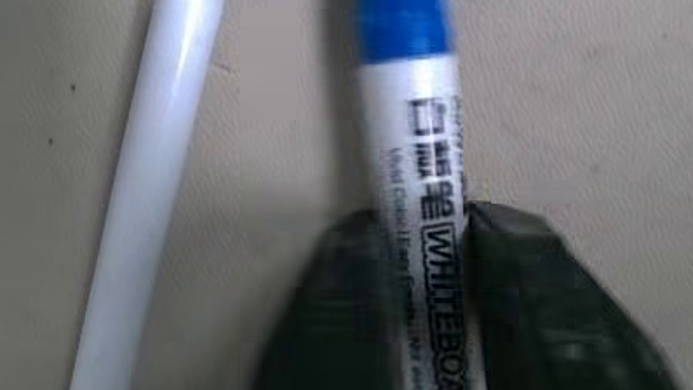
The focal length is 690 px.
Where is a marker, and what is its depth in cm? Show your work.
Position in the image: (408, 73)
Opposite edges: (376, 199), (462, 189)
Apparent span = √((462 - 376)² + (199 - 189)²) = 87 px
True span ≈ 1.2 cm
Distance from the camera = focal length × true span / apparent span = 690 × 1.2 / 87 = 9.5 cm
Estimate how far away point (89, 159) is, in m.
0.11
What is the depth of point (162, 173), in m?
0.10
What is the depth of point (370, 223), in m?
0.10
